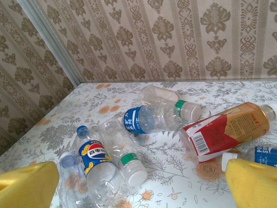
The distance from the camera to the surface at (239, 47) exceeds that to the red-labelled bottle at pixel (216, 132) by 15.2 cm.
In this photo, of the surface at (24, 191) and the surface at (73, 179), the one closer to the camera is the surface at (24, 191).
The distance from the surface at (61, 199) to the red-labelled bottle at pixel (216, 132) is 33.6 cm.
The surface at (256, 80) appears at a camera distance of 45.2 cm.
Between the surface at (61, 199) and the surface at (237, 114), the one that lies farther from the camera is the surface at (61, 199).
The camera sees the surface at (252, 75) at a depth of 45.9 cm.
